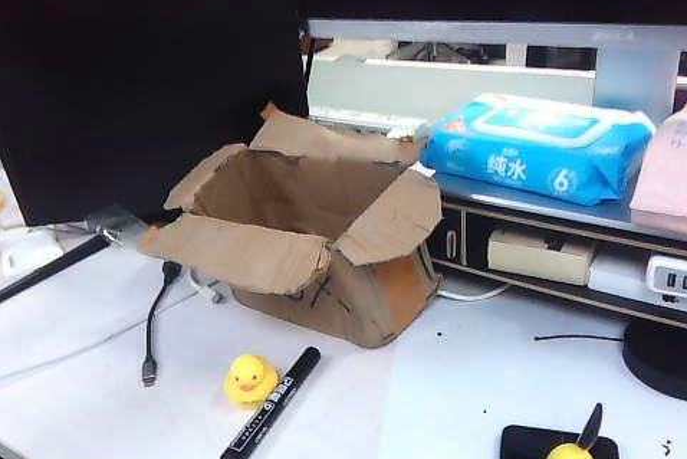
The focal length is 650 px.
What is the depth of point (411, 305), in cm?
61.2
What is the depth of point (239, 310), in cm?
68.8
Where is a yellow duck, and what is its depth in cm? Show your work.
Pixel: (252, 377)
Endpoints: (233, 399), (265, 360)
Size in the image = sqrt((265 - 233)**2 + (399 - 360)**2) = 50 px
True size ~ 4.2 cm
Depth = focal length * true size / size in the image = 650 * 4.2 / 50 = 54.6 cm
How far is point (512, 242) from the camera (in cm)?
60.3
